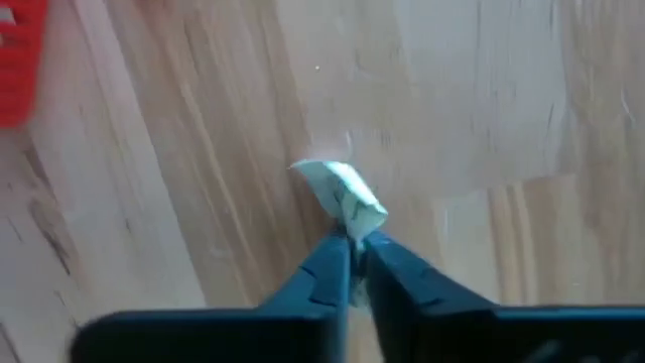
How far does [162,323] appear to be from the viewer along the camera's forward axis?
3.6cm

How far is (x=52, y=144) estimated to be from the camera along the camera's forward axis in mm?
118

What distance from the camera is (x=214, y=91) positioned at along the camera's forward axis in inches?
4.27

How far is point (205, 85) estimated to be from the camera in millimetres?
108

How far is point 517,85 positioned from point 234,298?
0.120m

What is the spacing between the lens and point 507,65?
0.321 feet

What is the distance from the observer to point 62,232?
0.125m

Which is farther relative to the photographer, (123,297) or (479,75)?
(123,297)

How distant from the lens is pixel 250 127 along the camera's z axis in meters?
0.110

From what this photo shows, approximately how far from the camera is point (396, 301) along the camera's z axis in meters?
0.071

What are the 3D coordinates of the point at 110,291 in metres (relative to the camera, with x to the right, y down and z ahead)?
(-0.085, 0.043, 0.128)

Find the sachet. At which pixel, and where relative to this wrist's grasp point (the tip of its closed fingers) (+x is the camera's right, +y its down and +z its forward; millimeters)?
[349,223], offset (-3, -6, -4)

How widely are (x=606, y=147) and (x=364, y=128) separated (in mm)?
74

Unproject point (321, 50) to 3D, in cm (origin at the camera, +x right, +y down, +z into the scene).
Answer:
(-0.2, -4.1, 10.2)

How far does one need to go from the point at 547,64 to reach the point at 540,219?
48 mm

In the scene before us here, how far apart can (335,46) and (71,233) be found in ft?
0.395

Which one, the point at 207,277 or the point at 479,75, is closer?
the point at 479,75
